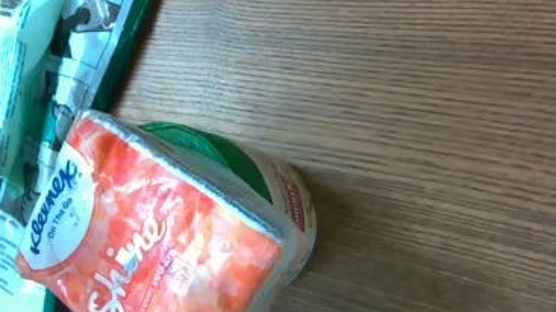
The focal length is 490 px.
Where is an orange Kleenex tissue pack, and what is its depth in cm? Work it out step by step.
Position in the image: (170, 235)
Opposite edges: (53, 169), (267, 307)
Apparent size = sqrt((267 - 53)^2 + (307 - 169)^2) = 255 px
Physical size: about 7.1 cm
Distance from the camera = focal length * physical size / apparent size = 490 * 7.1 / 255 = 13.6 cm
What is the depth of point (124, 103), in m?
0.26
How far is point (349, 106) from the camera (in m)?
0.21
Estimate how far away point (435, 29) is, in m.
0.20
